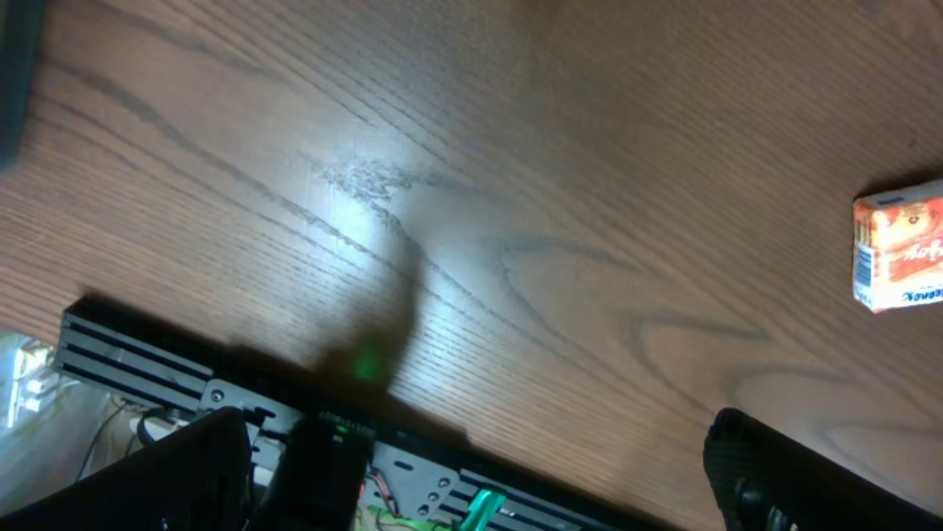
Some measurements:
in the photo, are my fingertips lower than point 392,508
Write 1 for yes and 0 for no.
0.
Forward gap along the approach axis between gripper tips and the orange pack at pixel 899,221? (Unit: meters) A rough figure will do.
Still 0.19 m.
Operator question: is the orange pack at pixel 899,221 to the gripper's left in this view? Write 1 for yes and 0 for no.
0
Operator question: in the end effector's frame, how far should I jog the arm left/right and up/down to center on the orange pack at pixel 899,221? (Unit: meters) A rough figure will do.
It's 0.25 m to the right and 0.03 m down in the gripper's frame.
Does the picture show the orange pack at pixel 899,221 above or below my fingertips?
In the picture, the orange pack at pixel 899,221 is above the fingertips.
